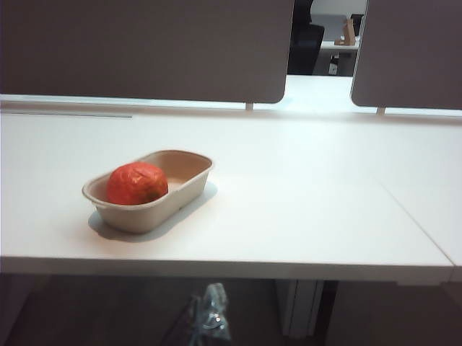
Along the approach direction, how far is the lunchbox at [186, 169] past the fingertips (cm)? 38.6 cm or so.
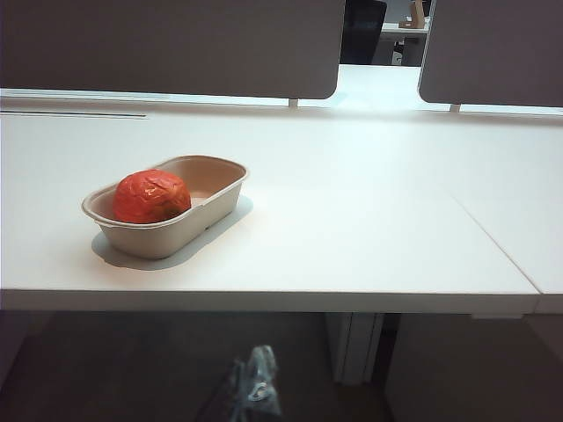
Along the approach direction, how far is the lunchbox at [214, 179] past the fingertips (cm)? 39.3 cm or so.
